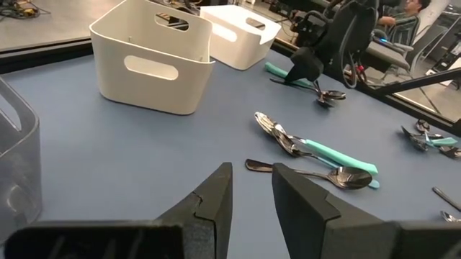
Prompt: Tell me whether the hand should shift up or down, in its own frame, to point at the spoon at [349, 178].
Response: Down

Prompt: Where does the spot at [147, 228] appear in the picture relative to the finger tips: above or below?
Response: Below

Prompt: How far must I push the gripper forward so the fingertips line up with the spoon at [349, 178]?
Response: 0.17 m

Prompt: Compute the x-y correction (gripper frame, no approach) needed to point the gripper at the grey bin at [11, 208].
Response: Left by 0.14 m, down by 0.04 m

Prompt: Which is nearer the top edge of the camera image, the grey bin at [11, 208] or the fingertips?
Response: The fingertips

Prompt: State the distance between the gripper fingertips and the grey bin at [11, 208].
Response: 0.15 m

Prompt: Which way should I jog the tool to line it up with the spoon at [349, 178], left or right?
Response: Right

